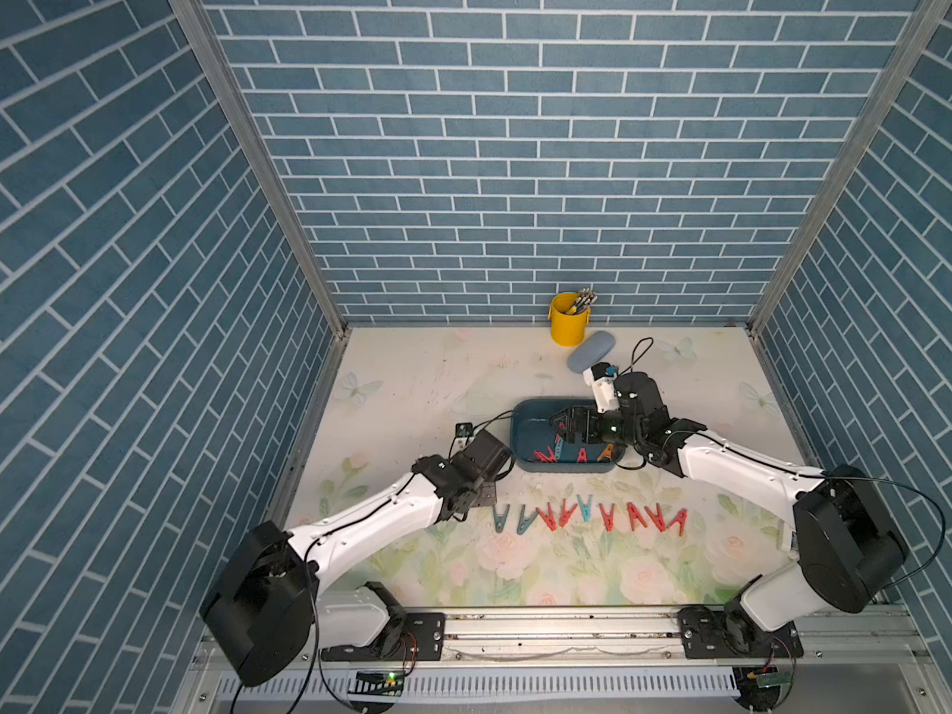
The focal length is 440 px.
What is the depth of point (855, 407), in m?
0.898
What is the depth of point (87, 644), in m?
0.555
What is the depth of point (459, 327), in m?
1.268
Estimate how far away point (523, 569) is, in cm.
82.5
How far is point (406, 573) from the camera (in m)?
0.826
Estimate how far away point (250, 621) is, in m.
0.424
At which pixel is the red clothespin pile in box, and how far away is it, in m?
(583, 454), 0.961 m
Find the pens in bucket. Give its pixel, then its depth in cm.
(586, 298), 105.7 cm
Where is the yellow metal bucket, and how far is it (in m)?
(569, 329), 1.170 m
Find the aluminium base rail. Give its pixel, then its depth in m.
(625, 640), 0.766 m
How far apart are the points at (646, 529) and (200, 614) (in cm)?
71.7
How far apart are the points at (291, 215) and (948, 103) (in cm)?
123.9
